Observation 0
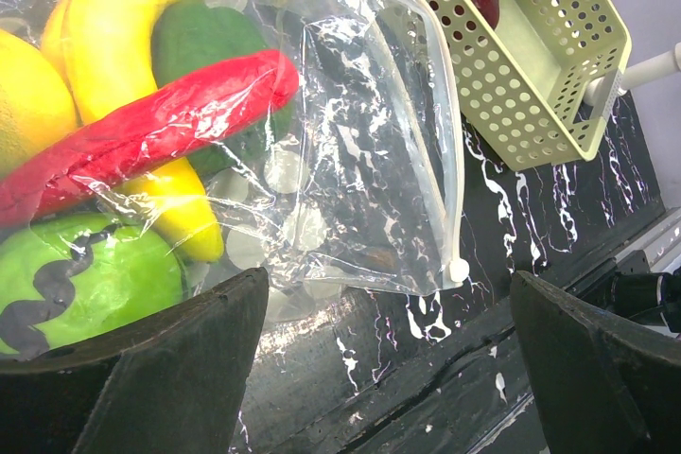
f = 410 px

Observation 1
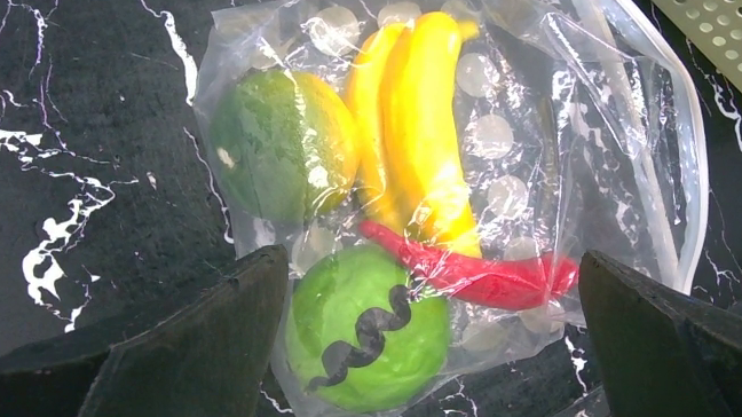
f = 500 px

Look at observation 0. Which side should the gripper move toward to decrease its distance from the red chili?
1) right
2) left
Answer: 2
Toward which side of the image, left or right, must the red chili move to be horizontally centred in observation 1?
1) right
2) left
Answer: 2
